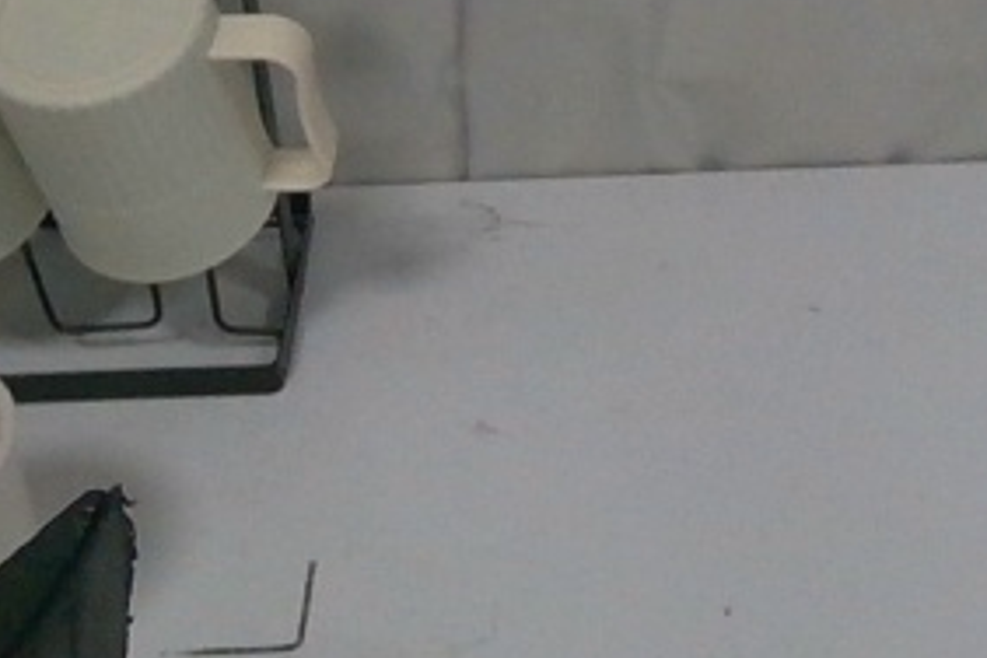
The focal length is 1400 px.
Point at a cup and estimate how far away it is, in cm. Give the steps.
Position in the image: (113, 64)
Edge pixels: (27, 160), (295, 22)
Size in the image = sqrt((295 - 27)**2 + (160 - 22)**2) = 301 px
Actual size ~ 9.5 cm
Distance from the camera = focal length * actual size / size in the image = 1400 * 9.5 / 301 = 44.2 cm
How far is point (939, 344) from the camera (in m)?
0.539
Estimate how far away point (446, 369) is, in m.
0.533
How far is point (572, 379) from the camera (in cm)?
52.5
